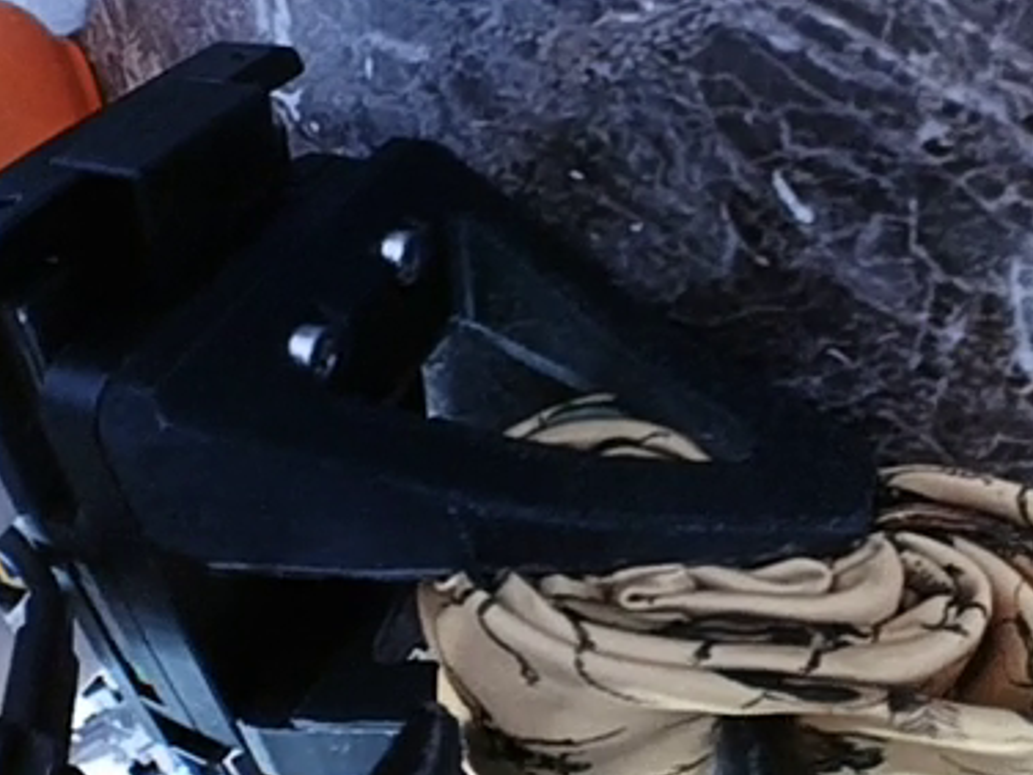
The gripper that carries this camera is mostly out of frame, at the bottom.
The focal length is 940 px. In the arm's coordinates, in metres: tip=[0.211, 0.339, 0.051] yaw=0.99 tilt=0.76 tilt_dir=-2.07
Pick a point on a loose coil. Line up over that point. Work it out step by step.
Loose coil: pixel (833, 625)
Where the gripper would land: (590, 745)
Gap right in the picture ≈ 0.014 m
Gap up in the picture ≈ 0.010 m
Picture right, in the arm's axes = (cos(yaw), sin(yaw)) = (cos(0.99), sin(0.99)) = (0.549, 0.836)
Picture up, in the arm's axes = (-sin(yaw), cos(yaw)) = (-0.836, 0.549)
Move = gap right × picture right + gap up × picture up = 0.014 × (0.549, 0.836) + 0.010 × (-0.836, 0.549) = (-0.001, 0.017) m
Goal = tip + move = (0.211, 0.339) + (-0.001, 0.017) = (0.210, 0.356) m
Distance to move = √((-0.001)² + 0.017²) = 0.017 m
Lined up already (within 0.02 m)? 0.017 < 0.02, so yes
